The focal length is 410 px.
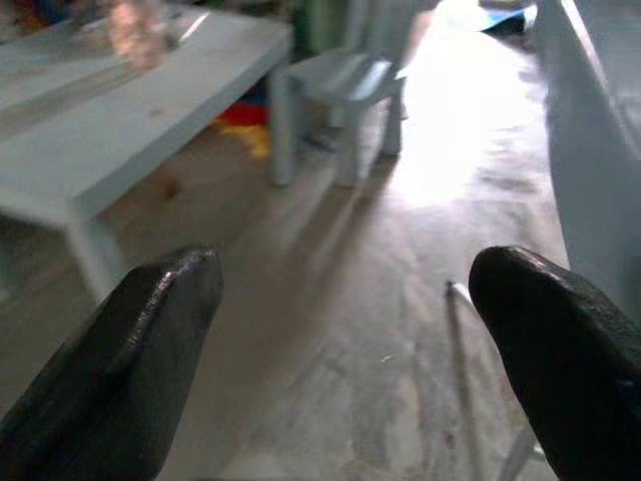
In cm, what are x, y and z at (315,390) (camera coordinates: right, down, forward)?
(-1.0, 29.8, 79.9)

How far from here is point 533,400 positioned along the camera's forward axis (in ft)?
0.259

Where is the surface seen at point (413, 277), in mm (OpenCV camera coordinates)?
(220, 87, 961)

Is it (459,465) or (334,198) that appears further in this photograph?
(334,198)

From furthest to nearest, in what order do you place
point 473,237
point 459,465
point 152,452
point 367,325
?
point 473,237 → point 367,325 → point 459,465 → point 152,452

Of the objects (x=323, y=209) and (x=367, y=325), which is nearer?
(x=367, y=325)

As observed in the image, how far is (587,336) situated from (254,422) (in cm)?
79.4

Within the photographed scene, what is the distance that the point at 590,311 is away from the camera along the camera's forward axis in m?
0.066

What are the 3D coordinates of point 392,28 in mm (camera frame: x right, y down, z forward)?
(200, -596, 1118)

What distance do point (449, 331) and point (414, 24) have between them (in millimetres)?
809

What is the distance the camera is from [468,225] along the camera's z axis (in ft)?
3.538

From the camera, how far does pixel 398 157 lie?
1.270m

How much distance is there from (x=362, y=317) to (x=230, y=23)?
749 mm

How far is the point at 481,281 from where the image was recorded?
0.099 metres

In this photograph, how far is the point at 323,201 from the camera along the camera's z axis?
3.699 ft

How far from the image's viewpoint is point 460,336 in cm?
87.0

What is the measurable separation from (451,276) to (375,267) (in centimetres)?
18.4

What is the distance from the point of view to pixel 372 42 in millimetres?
1171

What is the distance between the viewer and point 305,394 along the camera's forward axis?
79.5 cm

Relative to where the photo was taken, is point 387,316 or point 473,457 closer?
point 473,457

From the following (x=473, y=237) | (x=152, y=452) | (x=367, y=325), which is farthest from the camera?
(x=473, y=237)

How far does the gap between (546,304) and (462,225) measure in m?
1.058

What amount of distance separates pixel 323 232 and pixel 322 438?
0.492 meters
